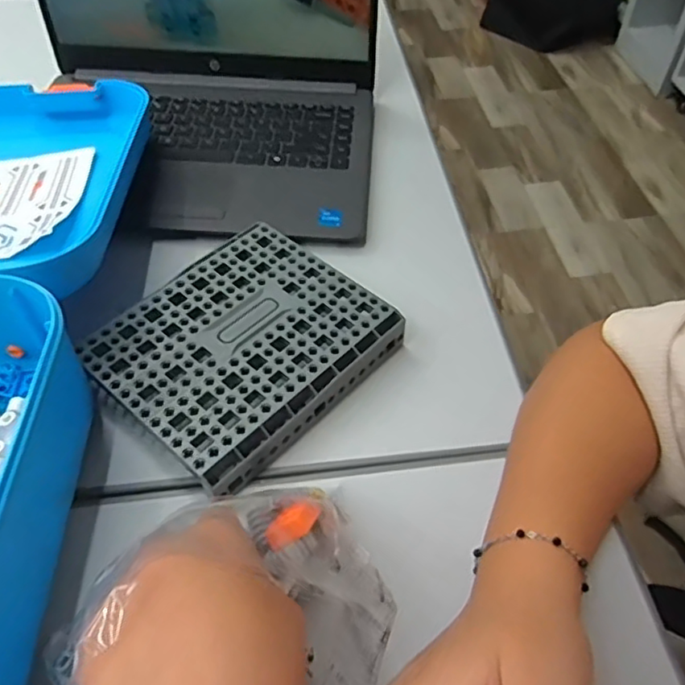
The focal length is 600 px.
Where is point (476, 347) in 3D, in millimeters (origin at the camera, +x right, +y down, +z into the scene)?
(95, 4, 427)

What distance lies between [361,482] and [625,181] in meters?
1.379

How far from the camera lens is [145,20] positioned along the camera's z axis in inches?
23.12

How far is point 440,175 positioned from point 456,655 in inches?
16.50

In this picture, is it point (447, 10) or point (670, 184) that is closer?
point (670, 184)

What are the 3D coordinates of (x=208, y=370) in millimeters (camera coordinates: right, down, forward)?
(-84, 18, 379)

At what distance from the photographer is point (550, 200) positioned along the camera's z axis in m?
1.450

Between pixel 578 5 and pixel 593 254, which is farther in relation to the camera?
pixel 578 5

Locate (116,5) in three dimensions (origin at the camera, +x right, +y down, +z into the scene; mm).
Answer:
(-212, -316, 579)

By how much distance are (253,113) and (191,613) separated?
50.0cm

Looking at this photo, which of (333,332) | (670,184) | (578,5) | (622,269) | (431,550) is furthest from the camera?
(578,5)

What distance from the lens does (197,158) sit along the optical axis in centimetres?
54.0

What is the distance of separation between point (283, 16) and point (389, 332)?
35.8cm

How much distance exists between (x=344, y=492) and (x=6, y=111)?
1.485 feet

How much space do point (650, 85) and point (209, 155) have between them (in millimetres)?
1622

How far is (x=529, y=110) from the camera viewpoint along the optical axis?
1.724m

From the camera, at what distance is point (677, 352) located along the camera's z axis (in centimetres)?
31.8

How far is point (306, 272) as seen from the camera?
43.4 centimetres

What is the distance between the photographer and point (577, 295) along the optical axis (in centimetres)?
129.3

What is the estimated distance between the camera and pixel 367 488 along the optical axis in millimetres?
360

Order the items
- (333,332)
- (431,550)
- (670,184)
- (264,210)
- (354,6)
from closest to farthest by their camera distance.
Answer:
(431,550) → (333,332) → (264,210) → (354,6) → (670,184)

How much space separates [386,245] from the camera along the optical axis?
0.484 m

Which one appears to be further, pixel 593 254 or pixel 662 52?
pixel 662 52
